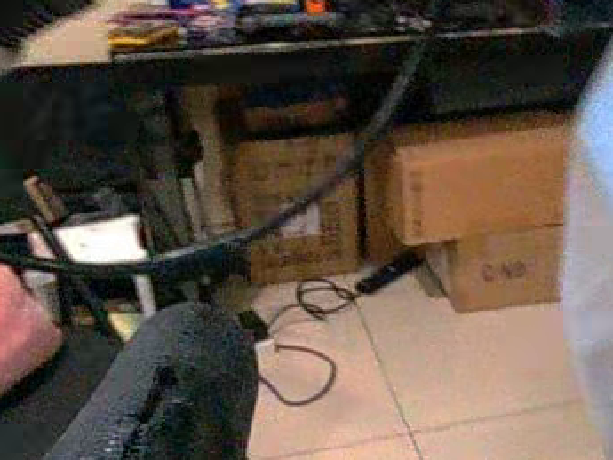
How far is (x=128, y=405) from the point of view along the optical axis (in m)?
0.072

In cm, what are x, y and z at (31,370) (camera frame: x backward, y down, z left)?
(-95.2, 18.4, 35.5)

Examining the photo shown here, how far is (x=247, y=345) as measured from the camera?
10.1 cm

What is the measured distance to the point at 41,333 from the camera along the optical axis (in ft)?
3.136

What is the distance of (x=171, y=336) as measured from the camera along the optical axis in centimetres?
8.9

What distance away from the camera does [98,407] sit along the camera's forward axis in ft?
0.239

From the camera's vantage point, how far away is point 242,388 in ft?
0.306

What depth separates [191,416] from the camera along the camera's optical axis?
0.075 metres

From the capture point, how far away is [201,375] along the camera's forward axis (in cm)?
8.3

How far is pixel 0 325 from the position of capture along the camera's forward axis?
92.0cm
